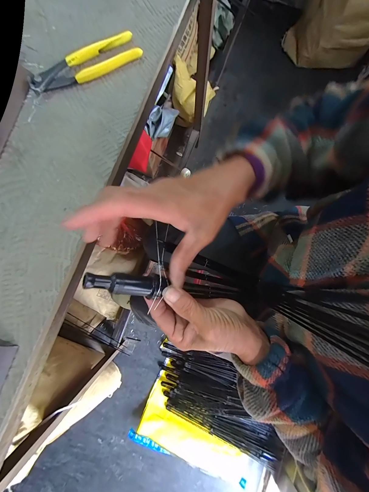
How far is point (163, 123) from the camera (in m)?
0.879
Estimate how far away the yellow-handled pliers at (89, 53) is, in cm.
30.4
